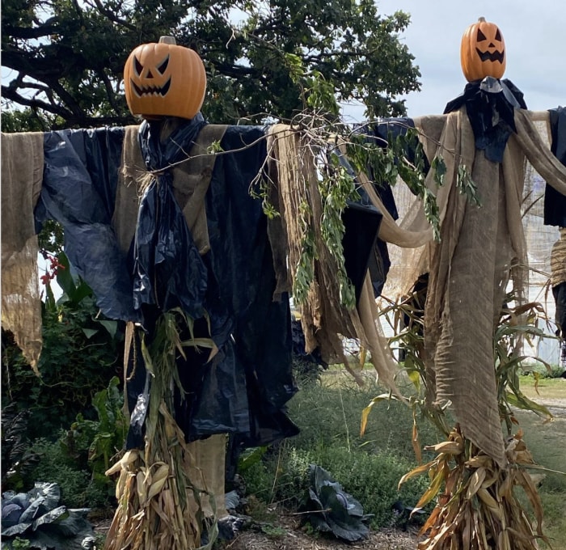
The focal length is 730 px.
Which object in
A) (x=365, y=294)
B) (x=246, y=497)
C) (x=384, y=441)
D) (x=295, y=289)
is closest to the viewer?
(x=295, y=289)

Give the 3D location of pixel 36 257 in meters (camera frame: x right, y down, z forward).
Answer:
(-0.98, -0.07, 2.91)

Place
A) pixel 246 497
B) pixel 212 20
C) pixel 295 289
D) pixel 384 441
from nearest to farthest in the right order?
pixel 295 289 → pixel 246 497 → pixel 384 441 → pixel 212 20

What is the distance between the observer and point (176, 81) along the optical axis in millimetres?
2885

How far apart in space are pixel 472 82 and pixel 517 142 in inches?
12.3

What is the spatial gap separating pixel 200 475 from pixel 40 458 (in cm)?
161

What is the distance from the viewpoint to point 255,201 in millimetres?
2889

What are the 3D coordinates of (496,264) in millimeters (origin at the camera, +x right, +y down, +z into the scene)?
(904, -43, 3086)

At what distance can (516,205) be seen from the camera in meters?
3.05

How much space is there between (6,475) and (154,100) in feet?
7.95

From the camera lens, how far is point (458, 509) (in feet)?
10.5

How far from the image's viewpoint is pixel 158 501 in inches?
118

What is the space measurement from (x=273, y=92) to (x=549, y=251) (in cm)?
453

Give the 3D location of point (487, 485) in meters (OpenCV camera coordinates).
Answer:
(0.87, 0.90, 3.11)

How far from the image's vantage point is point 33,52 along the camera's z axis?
303 inches

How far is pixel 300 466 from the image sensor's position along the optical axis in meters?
4.73

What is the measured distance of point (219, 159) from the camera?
2.91 metres

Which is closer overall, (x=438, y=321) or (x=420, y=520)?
(x=438, y=321)

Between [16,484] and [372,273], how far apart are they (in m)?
2.53

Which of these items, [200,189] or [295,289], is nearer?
[295,289]

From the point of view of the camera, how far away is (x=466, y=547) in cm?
311

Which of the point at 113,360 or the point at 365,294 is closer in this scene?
the point at 365,294

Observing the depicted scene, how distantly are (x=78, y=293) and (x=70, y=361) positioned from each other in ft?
1.65
